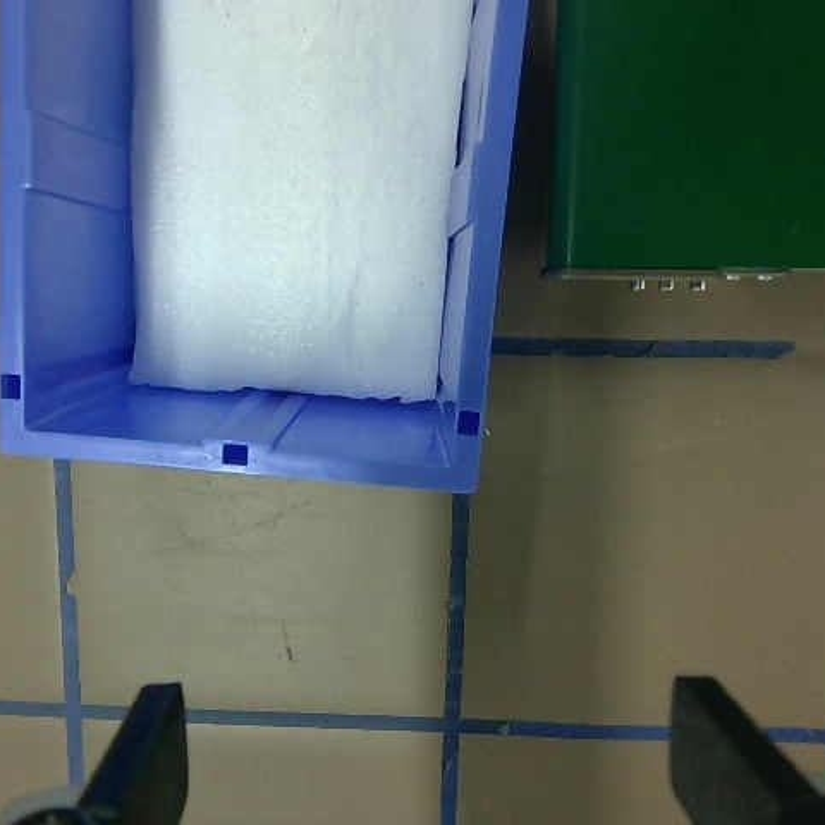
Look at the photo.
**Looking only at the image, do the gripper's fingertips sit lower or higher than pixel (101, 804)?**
The gripper's fingertips are higher in the image.

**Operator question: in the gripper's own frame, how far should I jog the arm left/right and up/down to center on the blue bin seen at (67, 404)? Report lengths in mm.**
You'd move 147 millimetres to the left and 39 millimetres up.

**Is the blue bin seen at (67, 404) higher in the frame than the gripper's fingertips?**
Yes.

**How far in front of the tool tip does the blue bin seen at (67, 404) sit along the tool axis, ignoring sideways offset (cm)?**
20.8 centimetres in the pointing direction.

